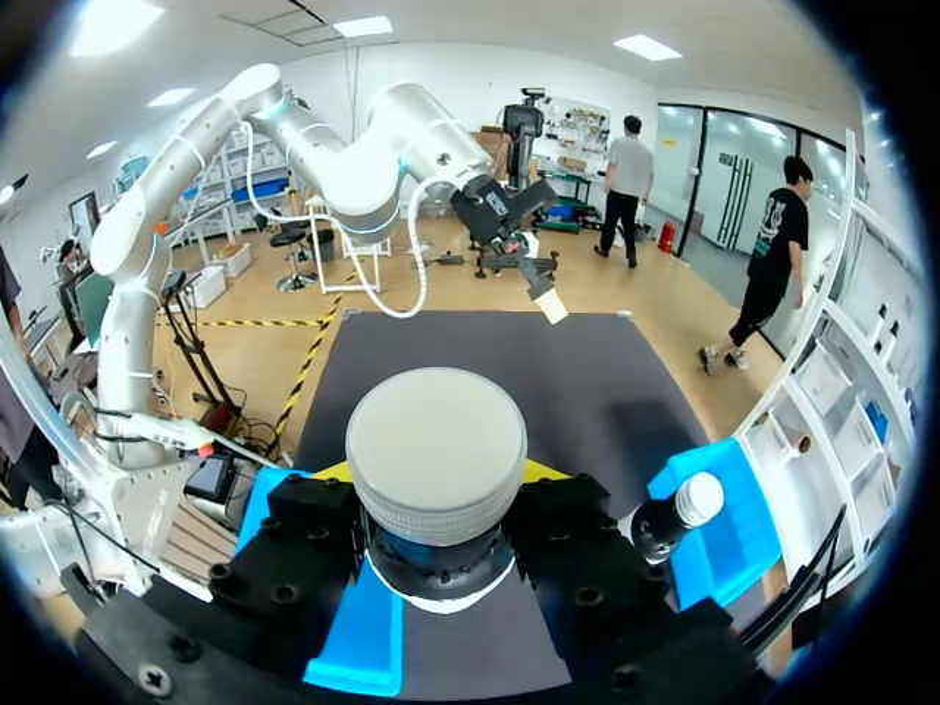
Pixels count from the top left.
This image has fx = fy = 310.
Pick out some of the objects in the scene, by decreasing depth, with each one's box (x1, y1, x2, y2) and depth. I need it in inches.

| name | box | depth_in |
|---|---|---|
| red fire extinguisher | [658, 220, 677, 253] | 126.8 |
| blue plastic tray | [232, 178, 289, 203] | 121.3 |
| white shelf rack | [179, 131, 289, 242] | 113.4 |
| white storage bin | [214, 242, 251, 278] | 90.4 |
| black stool | [269, 225, 317, 292] | 79.7 |
| white storage bin | [182, 266, 226, 310] | 78.2 |

